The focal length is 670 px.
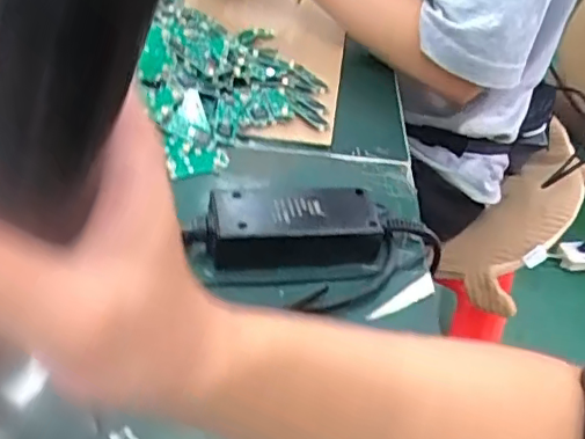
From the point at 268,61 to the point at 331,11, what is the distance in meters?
0.123

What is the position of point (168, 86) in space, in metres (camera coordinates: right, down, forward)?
(-0.107, -0.115, 0.576)

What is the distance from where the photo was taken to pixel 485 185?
0.844 m

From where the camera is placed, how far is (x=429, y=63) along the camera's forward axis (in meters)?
0.660

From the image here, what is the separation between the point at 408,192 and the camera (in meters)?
0.538

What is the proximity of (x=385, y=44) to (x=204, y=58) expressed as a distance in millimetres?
193

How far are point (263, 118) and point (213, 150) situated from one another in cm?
6.2

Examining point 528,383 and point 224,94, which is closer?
point 528,383

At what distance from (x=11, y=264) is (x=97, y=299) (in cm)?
2.3

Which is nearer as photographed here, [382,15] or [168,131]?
[168,131]

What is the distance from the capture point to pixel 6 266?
165 millimetres

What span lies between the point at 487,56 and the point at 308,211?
10.89 inches

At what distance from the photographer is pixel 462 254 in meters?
0.865

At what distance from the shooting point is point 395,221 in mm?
487

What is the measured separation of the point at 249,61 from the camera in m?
0.640

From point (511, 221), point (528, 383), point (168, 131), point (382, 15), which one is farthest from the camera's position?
point (511, 221)

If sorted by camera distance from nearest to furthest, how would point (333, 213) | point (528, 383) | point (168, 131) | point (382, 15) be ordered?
point (528, 383)
point (333, 213)
point (168, 131)
point (382, 15)

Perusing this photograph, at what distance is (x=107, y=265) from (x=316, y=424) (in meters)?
0.124

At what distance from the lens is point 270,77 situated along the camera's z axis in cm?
63.8

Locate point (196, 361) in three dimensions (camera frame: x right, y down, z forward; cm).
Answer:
(-3.1, 4.6, 21.5)

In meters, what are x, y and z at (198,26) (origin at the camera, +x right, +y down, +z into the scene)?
(-0.095, -0.197, 0.680)

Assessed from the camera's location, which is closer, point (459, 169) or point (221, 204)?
point (221, 204)

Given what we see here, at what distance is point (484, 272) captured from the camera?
0.872 metres
